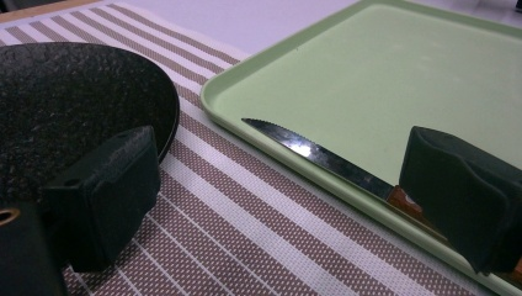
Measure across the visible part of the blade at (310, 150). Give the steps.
Real size ≈ 10.3 cm
Endpoints: (251, 118), (390, 194)
Size in pixels = √((390 - 251)² + (194 - 118)²) = 158 px
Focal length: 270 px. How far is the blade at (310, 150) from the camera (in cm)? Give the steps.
Distance = focal length × real size / size in pixels = 270 × 10.3 / 158 = 17.6 cm
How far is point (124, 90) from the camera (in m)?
0.193
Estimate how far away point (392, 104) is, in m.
0.222
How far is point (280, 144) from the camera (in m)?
0.180
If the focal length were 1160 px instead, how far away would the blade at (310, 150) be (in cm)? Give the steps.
Distance = focal length × real size / size in pixels = 1160 × 10.3 / 158 = 75.6 cm
